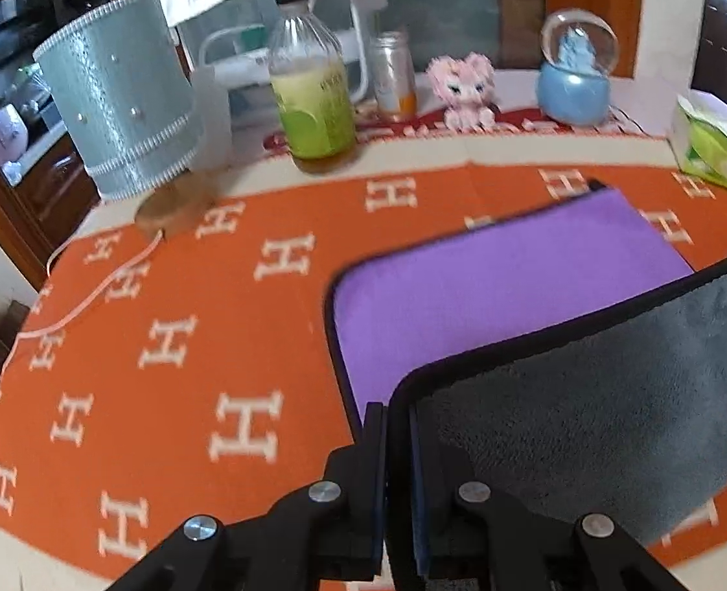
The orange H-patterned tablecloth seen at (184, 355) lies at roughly 28.1 cm from the camera.
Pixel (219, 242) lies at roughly 36.4 cm from the camera.
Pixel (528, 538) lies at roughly 5.8 cm from the camera.
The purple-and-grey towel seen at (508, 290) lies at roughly 26.4 cm from the camera.
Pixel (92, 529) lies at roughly 19.4 cm from the camera.
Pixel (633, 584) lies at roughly 4.4 cm from the camera.
